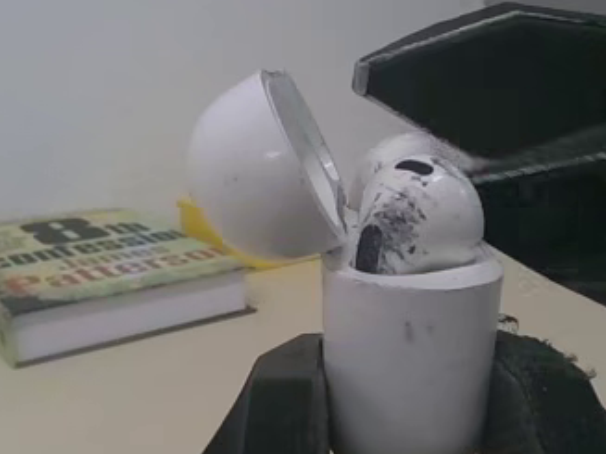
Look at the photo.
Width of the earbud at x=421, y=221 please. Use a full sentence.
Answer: Side to side, the width of the earbud at x=421, y=221 is about 1.3 cm.
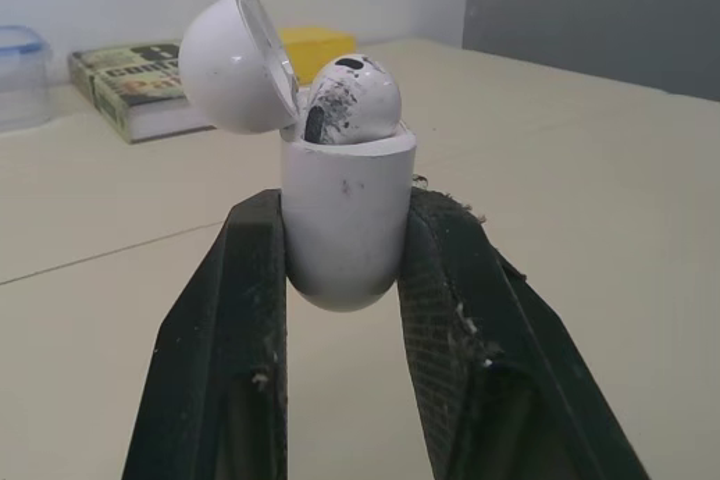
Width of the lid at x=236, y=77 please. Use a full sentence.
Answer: Side to side, the width of the lid at x=236, y=77 is about 1.5 cm.
